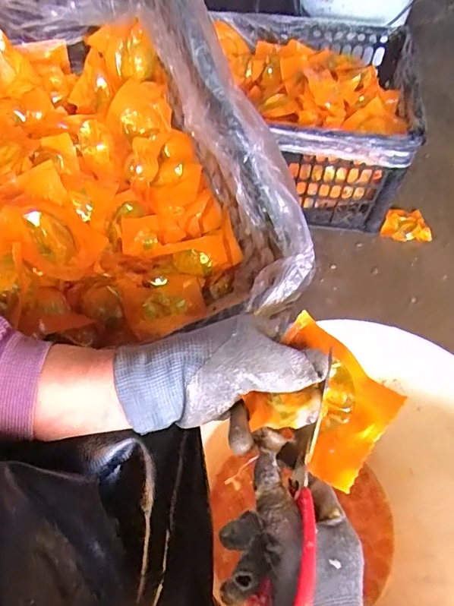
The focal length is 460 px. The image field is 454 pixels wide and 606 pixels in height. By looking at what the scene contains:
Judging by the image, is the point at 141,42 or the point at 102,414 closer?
the point at 102,414

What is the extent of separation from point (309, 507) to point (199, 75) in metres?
0.413

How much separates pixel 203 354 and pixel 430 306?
2.326ft

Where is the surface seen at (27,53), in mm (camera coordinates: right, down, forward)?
(-257, -321, 596)

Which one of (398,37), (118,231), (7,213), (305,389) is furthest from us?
(398,37)

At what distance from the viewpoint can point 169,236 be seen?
0.559 metres

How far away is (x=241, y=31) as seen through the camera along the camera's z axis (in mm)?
912

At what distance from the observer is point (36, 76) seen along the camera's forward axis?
596mm

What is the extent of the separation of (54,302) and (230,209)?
0.232 meters

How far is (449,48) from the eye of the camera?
134.2 centimetres

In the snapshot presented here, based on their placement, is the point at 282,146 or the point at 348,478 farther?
the point at 282,146

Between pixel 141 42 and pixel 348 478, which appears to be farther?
pixel 141 42

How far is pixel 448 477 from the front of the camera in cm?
50.7

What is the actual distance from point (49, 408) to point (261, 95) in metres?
0.788

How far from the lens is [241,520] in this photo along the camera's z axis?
32.3 cm

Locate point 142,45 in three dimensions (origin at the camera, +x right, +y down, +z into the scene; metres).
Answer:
(-0.107, -0.325, 0.584)

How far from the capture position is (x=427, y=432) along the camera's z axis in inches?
20.62

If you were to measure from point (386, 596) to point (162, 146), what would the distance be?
64.8cm

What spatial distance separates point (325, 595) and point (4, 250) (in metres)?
0.384

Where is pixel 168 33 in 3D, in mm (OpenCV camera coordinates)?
(-65, -298, 511)

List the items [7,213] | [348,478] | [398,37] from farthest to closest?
[398,37], [7,213], [348,478]

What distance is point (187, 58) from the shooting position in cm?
48.6

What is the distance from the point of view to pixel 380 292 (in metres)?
0.896
